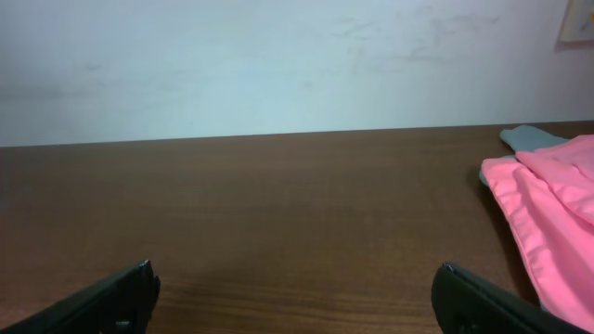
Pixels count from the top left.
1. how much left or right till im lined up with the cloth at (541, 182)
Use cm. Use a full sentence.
Taken left-right from the claw, the cloth at (541, 182) is located 28 cm to the right.
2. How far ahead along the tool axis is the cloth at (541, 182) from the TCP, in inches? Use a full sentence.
The fingertips would draw even with the cloth at (541, 182) after a forward move of 9 in.
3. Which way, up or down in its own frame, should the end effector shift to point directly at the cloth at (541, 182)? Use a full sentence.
In the gripper's frame, the vertical direction toward the cloth at (541, 182) is down.
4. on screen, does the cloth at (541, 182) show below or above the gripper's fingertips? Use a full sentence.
The cloth at (541, 182) appears above the gripper's fingertips in the picture.
